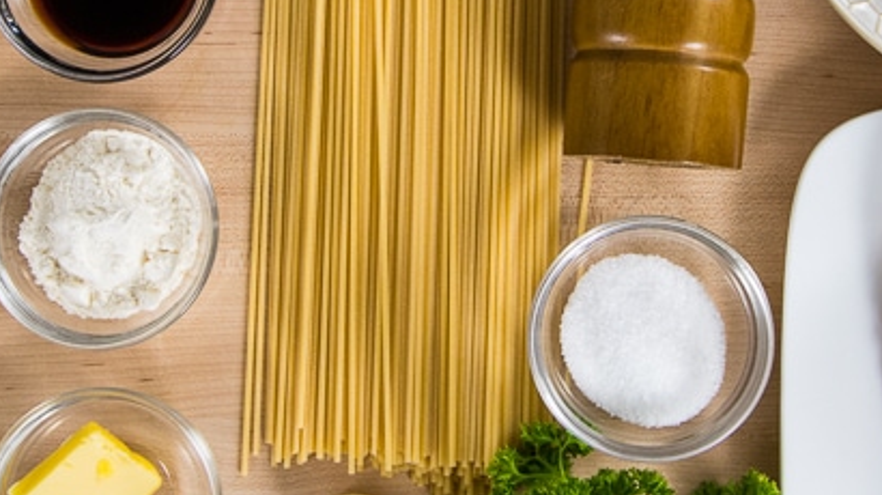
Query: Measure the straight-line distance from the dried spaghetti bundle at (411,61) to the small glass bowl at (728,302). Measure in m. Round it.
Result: 0.12 m.
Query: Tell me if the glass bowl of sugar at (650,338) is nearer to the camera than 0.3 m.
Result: No.
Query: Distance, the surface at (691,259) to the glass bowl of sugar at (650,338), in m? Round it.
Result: 0.03 m.
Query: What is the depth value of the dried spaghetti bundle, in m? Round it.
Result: 0.51 m.
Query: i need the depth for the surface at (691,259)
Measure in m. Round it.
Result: 0.51 m.
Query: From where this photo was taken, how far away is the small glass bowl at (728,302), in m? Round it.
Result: 0.51 m.
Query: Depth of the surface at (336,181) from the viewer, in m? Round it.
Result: 0.51 m.
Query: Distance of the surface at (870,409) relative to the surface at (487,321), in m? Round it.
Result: 0.12 m.
